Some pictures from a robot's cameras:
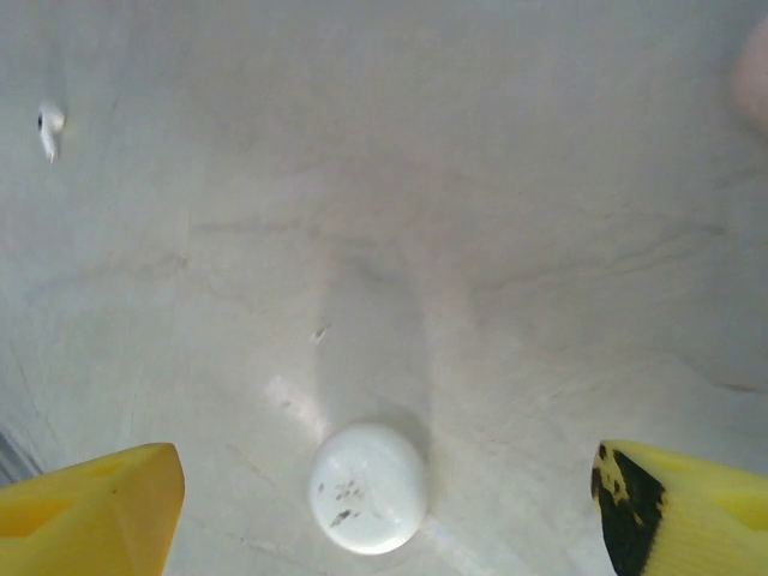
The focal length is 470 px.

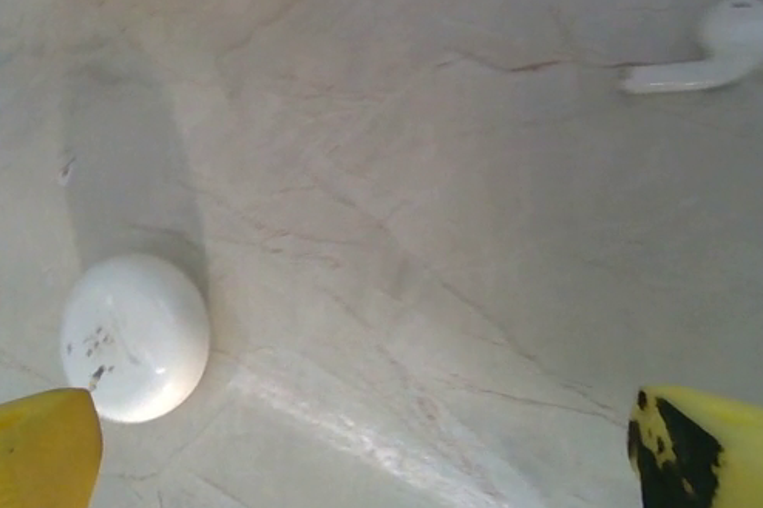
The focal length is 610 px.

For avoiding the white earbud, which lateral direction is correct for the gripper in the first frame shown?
right
